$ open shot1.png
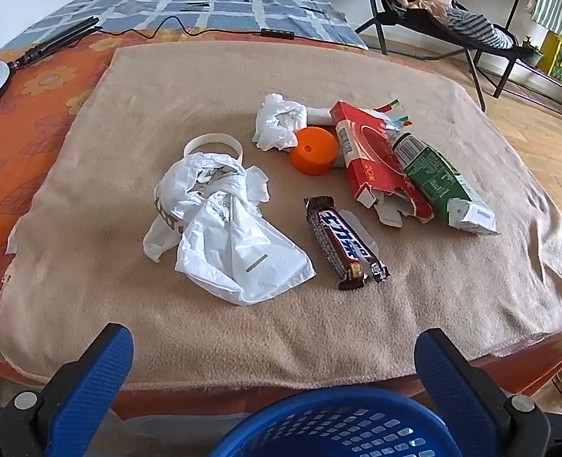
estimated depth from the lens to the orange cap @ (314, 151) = 31.4 centimetres.
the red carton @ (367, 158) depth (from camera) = 30.4 centimetres.
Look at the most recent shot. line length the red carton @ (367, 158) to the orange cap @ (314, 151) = 5.0 centimetres.
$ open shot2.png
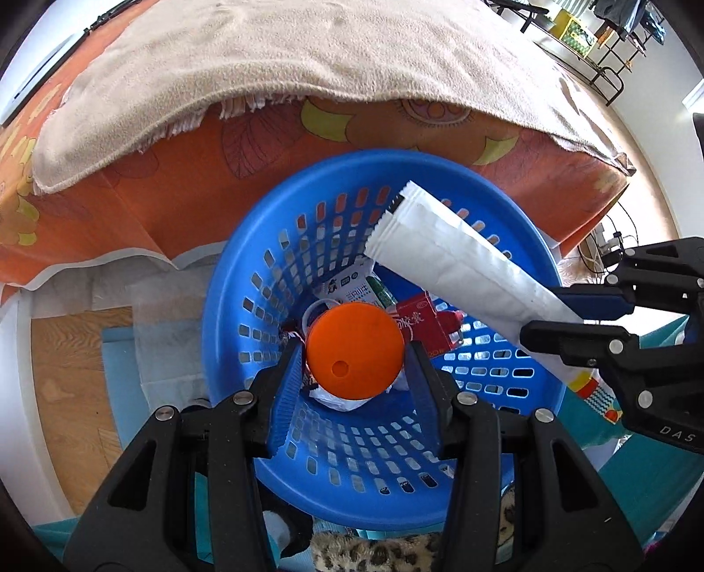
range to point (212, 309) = 12.3 centimetres.
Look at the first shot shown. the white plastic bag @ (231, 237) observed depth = 23.4 centimetres.
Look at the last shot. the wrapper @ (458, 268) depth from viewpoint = 10.3 centimetres.
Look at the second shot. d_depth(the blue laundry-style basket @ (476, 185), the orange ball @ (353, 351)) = 6.6 centimetres.
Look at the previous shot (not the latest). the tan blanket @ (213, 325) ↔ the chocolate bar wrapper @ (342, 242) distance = 11.3 centimetres.
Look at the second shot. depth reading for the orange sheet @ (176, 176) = 14.3 centimetres.
